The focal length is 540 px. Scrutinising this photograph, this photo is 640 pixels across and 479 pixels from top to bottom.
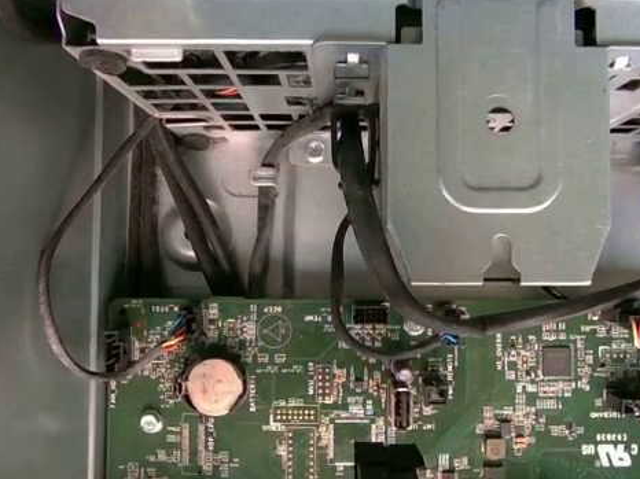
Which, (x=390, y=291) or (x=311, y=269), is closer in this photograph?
(x=390, y=291)

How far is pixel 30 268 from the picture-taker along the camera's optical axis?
0.518 feet

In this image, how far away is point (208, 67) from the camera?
5.46 inches

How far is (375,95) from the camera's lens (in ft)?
0.441

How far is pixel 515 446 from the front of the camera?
0.631ft

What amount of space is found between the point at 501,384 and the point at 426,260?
0.102 meters

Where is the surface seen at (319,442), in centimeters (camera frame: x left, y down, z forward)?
(0.0, 7.3, 19.6)

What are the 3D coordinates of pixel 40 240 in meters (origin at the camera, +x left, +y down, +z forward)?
(0.082, 0.000, 0.163)

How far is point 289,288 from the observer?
0.213m

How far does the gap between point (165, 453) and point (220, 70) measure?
5.39 inches

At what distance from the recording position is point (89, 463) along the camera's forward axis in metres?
0.193

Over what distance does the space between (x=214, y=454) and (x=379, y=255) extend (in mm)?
116

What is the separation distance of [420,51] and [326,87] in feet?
0.123

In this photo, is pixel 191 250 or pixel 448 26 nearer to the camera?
pixel 448 26

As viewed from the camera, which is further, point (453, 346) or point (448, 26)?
point (453, 346)

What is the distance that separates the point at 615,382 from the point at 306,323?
11.5cm

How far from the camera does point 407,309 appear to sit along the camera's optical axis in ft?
0.448

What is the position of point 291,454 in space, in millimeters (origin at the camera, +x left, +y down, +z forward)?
(10, 78, 196)

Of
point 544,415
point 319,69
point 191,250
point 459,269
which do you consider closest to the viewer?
point 459,269

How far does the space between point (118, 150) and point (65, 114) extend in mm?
19

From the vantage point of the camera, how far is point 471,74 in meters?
0.115

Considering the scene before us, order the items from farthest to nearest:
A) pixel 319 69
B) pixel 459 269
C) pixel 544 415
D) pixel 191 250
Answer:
pixel 191 250 > pixel 544 415 > pixel 319 69 > pixel 459 269

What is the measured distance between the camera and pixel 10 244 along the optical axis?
0.148 m
